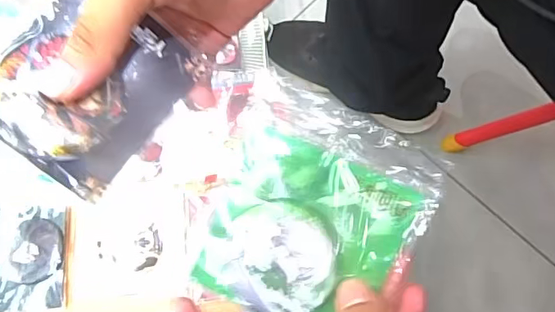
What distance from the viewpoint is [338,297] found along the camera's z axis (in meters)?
0.222

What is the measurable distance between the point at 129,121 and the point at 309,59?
52.7cm

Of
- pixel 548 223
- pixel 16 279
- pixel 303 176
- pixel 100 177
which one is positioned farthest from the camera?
pixel 548 223

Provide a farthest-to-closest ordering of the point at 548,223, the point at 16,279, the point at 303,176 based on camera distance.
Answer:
1. the point at 548,223
2. the point at 16,279
3. the point at 303,176

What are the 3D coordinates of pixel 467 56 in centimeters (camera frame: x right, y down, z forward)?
(31.1, -16.4, 79.1)

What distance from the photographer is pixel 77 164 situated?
0.676ft

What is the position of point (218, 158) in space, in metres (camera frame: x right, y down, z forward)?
(-0.054, 0.002, 0.431)

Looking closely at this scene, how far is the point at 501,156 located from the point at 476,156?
3.7 cm

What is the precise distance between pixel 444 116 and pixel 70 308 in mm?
606

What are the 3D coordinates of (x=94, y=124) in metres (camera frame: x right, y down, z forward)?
(-0.082, -0.014, 0.208)

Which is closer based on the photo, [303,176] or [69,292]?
[303,176]

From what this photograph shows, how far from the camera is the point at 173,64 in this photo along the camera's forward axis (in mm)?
233

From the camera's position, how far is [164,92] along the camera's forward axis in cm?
23.0

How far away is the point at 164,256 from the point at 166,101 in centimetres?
21.8

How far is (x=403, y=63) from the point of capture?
60.7 centimetres

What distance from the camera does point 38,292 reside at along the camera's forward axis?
391 millimetres

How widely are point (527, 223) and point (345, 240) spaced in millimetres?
605

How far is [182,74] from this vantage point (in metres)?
0.235

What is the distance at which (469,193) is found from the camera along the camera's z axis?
2.427 ft

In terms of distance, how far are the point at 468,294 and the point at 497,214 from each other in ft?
0.425

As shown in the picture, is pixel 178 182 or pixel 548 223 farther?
pixel 548 223

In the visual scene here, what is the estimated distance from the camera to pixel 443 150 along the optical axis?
74.0 centimetres

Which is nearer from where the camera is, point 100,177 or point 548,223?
point 100,177
